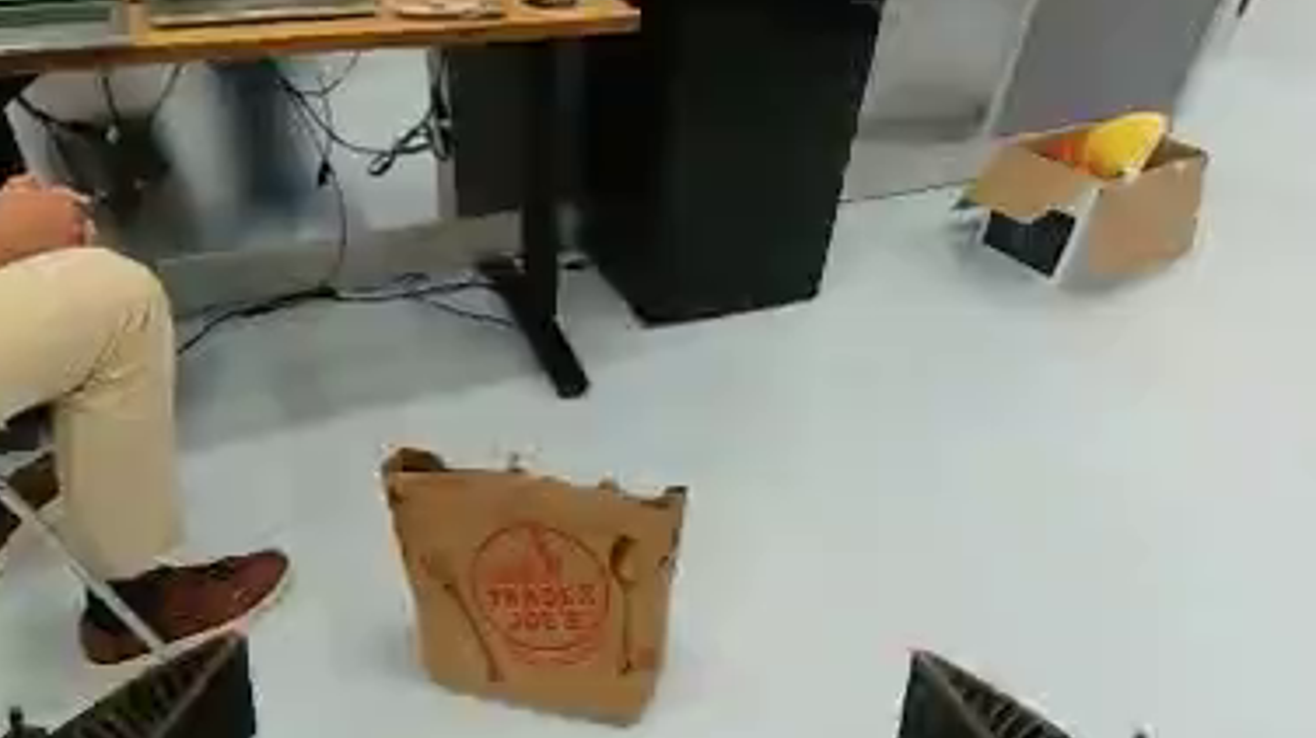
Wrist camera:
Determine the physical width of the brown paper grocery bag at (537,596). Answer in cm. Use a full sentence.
The span of the brown paper grocery bag at (537,596) from edge to edge is 33.8 cm.
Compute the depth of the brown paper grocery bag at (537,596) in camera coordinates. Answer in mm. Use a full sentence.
From the lens, the brown paper grocery bag at (537,596) is about 1062 mm away.
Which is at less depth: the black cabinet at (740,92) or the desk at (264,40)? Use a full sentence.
Of the desk at (264,40) and the black cabinet at (740,92), the one nearer the lens is the desk.
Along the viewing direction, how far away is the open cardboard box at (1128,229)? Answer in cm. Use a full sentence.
The estimated depth of the open cardboard box at (1128,229) from the camera is 201.4 cm.
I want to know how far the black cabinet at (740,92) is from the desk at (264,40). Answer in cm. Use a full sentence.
The black cabinet at (740,92) and the desk at (264,40) sit about 93.5 cm from each other.
